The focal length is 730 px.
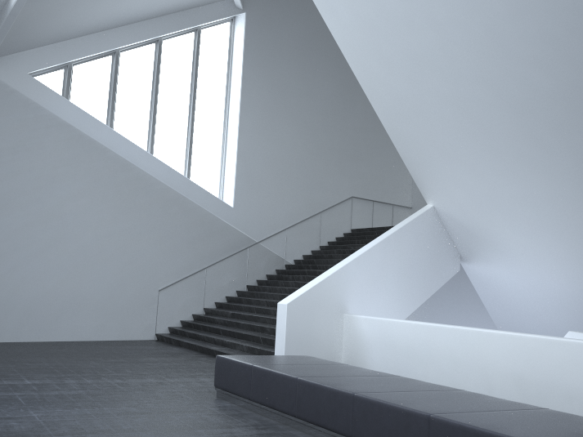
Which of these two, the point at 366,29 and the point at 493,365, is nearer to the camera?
the point at 493,365

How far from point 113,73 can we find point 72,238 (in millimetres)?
4539

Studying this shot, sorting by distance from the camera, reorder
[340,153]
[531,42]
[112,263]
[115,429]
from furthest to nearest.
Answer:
[340,153]
[112,263]
[531,42]
[115,429]

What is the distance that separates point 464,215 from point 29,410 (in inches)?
436

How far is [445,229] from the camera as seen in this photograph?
59.7ft

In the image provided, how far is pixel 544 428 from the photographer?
5.90 meters

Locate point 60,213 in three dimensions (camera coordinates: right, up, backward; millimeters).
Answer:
(-5434, 119, -17095)

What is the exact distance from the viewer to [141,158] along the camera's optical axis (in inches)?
736

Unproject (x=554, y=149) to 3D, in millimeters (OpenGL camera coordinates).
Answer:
(4339, 1134, -11918)

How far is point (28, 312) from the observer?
16.5m

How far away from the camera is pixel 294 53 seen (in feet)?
74.7

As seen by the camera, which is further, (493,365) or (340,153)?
(340,153)

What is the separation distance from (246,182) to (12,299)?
753cm

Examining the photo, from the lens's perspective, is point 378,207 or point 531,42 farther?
point 378,207

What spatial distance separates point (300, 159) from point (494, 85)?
37.6 ft

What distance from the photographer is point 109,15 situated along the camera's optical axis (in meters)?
17.5

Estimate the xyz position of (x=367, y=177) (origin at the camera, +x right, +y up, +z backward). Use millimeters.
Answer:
(2640, 1424, -25134)

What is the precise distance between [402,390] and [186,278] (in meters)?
12.6

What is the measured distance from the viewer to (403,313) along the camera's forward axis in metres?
16.4

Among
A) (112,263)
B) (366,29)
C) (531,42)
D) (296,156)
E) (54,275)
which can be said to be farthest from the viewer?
(296,156)

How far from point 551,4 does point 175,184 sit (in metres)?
12.1

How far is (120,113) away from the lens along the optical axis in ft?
62.3

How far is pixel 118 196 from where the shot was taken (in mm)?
18182
